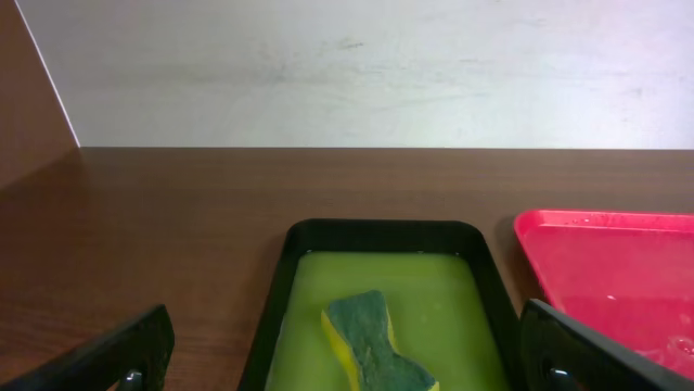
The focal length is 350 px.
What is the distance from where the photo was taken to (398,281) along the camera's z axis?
33.4cm

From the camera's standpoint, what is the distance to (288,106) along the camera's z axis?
1.917 feet

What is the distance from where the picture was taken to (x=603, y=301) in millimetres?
311

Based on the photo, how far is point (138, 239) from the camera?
1.312 ft

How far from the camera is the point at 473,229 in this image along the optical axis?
0.342 metres

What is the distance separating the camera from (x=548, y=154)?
581mm

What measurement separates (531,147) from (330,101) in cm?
35.2

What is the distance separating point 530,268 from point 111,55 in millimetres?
667

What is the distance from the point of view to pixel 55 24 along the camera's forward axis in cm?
54.1

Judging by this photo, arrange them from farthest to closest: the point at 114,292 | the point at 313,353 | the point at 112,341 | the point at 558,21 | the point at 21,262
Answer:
the point at 558,21
the point at 21,262
the point at 114,292
the point at 313,353
the point at 112,341

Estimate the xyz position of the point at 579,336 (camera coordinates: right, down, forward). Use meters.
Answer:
(0.047, 0.029, 0.072)

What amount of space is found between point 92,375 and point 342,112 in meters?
0.548

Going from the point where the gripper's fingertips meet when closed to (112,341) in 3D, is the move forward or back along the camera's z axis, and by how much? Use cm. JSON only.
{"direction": "back", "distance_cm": 2.2}

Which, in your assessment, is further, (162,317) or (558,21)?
(558,21)

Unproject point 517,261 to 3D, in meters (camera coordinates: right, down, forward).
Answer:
(0.174, 0.067, 0.362)

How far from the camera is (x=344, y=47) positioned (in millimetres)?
533

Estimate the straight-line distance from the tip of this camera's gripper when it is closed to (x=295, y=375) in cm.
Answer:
18.9

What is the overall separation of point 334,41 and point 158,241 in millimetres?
368

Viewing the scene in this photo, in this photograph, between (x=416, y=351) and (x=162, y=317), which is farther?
(x=416, y=351)

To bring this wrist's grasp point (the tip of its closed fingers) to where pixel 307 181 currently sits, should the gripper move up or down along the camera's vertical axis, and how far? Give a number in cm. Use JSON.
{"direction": "up", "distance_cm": 5.5}

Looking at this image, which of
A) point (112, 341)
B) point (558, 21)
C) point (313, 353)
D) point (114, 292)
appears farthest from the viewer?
point (558, 21)

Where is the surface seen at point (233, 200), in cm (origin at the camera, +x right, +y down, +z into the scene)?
(-15.4, 0.5, 47.0)

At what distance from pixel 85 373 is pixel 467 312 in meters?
0.288

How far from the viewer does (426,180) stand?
1.675ft

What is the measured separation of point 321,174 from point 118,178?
1.013 ft

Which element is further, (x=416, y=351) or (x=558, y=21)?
(x=558, y=21)

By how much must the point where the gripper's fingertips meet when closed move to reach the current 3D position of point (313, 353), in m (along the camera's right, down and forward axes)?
(-0.026, 0.086, 0.173)
